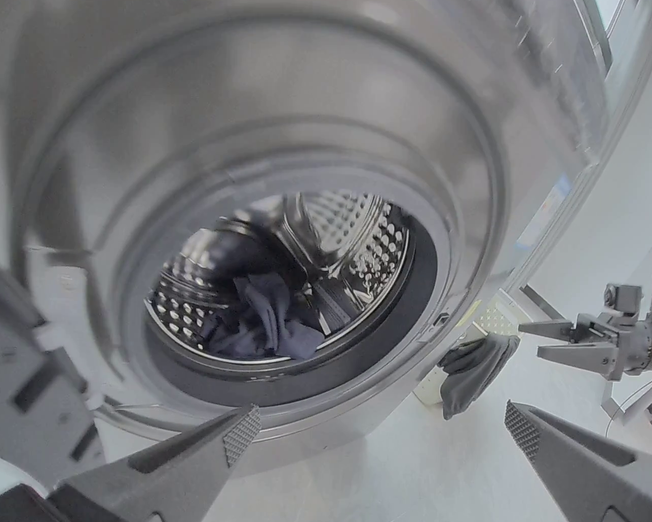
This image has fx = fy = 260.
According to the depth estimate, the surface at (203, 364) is 0.293 metres from the camera.
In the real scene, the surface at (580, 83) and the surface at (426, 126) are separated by 0.160 metres, point to point.
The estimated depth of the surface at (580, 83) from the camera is 0.129 metres.
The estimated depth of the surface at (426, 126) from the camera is 0.145 metres.
